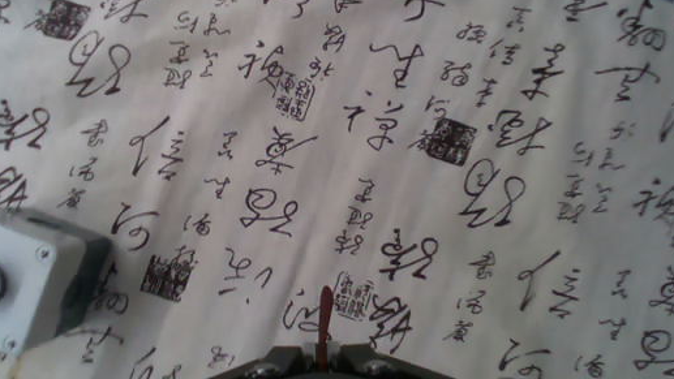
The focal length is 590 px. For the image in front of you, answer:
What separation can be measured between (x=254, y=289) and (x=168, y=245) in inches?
2.83

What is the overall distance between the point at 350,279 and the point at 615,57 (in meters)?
0.253

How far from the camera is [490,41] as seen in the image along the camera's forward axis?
43.5 cm

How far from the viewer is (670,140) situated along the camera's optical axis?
0.433m

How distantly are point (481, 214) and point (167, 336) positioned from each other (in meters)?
0.249

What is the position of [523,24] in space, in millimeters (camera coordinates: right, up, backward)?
(137, 121, -435)

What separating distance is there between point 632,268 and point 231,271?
29.3cm

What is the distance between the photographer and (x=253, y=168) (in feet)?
1.431

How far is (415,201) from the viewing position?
0.434 m

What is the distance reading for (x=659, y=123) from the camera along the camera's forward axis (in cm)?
43.3

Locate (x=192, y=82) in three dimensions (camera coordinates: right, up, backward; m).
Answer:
(-0.108, 0.079, -0.437)

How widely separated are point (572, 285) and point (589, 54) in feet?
0.556

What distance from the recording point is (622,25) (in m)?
0.434

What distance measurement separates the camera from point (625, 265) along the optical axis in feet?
1.414

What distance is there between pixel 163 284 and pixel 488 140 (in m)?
0.262

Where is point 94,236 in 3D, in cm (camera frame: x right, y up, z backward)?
(-17.4, -3.4, -42.1)

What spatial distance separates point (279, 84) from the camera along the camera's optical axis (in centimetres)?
43.7

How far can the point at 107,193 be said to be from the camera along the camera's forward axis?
43.7 cm
